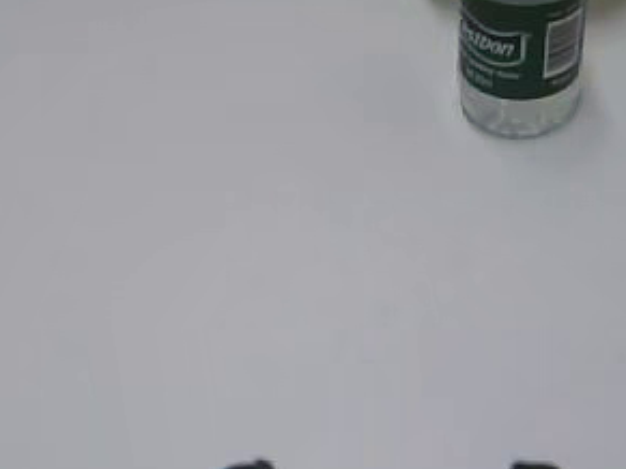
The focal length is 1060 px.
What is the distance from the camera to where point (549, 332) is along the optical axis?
0.423 m

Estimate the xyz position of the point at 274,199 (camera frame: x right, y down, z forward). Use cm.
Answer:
(-1.8, -1.6, 49.1)

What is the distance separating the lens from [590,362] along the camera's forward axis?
411mm

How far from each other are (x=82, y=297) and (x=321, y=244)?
0.346 ft

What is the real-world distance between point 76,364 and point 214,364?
0.186 feet

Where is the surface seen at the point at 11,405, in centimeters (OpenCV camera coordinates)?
(-11.9, 6.8, 42.5)

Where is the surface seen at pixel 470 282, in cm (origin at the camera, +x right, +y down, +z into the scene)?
(6.7, 2.1, 44.4)

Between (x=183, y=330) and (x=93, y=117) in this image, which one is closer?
(x=183, y=330)

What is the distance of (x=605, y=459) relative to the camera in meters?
0.382

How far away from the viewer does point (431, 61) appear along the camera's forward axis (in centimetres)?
54.8

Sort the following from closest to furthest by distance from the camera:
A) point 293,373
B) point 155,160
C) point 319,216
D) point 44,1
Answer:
point 293,373 < point 319,216 < point 155,160 < point 44,1

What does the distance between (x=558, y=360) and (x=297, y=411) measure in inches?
4.12

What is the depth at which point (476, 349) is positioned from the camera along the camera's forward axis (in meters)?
0.421

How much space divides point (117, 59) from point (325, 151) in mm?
139

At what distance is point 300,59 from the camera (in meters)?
0.559

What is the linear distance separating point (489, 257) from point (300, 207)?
9.1cm

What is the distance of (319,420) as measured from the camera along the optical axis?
40.6 cm

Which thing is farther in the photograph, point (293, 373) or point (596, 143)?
point (596, 143)

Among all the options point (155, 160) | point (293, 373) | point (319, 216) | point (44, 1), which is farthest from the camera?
point (44, 1)

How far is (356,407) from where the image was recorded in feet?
1.339

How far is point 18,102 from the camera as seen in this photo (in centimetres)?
55.5

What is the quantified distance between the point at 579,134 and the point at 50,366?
0.861 ft
